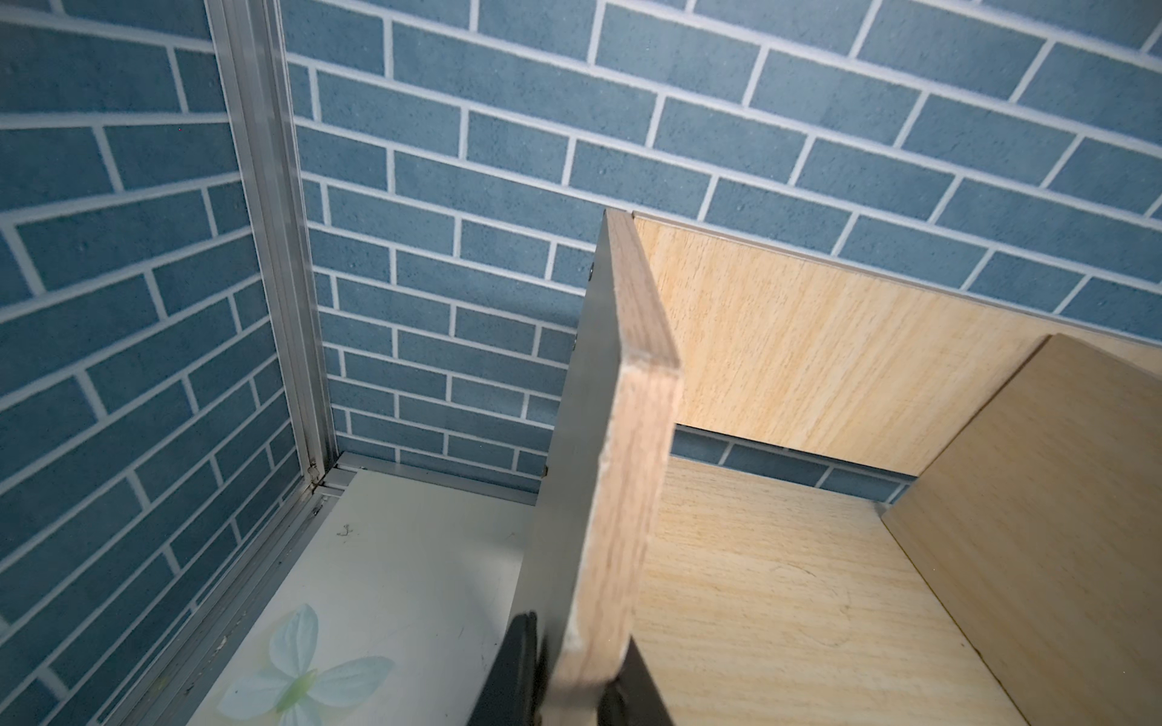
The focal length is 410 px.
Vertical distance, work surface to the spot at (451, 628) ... 0.0 centimeters
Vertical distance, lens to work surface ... 40.3 centimeters
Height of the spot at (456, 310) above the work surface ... 20.7 centimeters
